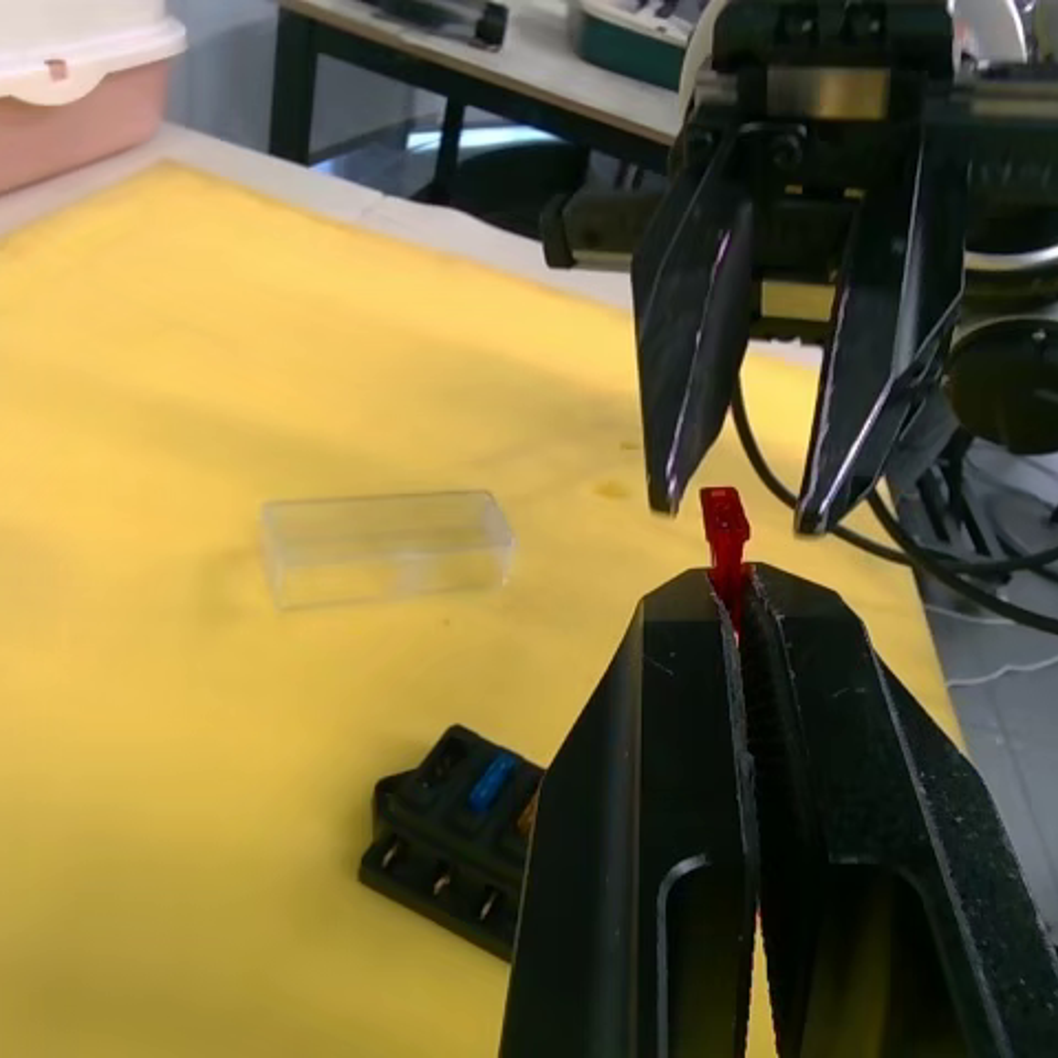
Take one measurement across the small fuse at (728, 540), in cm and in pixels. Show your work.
True size ≈ 1.5 cm
Edges: (721, 487), (740, 616)
Apparent size = √((740 − 721)² + (616 − 487)²) = 130 px
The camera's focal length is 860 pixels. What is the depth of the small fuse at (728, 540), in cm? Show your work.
Distance = focal length × true size ÷ apparent size = 860 × 1.5 ÷ 130 = 9.9 cm
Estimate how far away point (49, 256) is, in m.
0.44
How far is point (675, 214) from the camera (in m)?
0.13
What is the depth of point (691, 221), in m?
0.13
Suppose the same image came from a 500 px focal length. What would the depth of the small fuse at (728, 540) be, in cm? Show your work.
Distance = focal length × true size ÷ apparent size = 500 × 1.5 ÷ 130 = 5.8 cm
